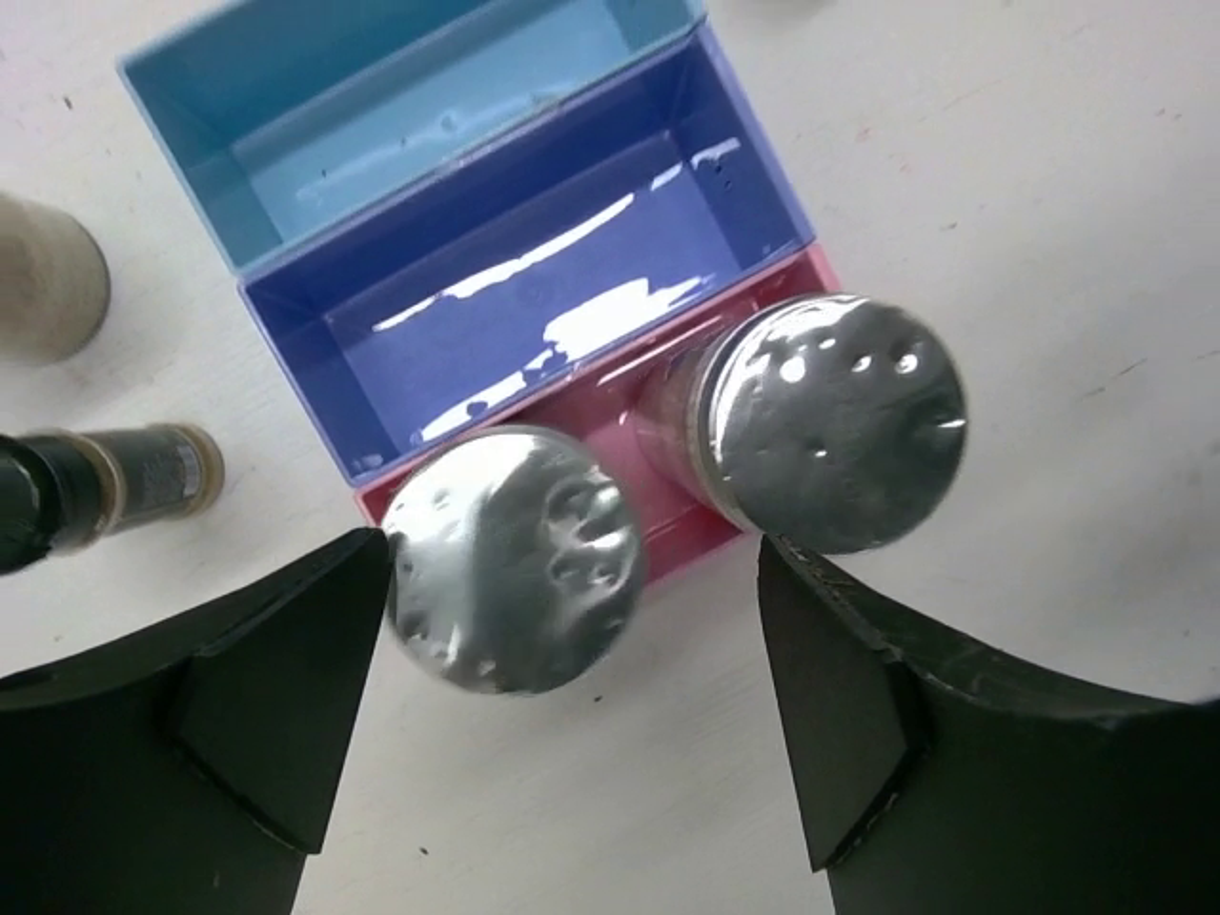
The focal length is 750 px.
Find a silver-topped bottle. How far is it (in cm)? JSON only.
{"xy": [814, 424], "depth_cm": 15.9}
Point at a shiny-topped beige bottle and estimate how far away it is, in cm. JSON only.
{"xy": [52, 265], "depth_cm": 26.9}
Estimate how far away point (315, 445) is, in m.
0.310
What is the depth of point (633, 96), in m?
0.248
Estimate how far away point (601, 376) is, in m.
0.261
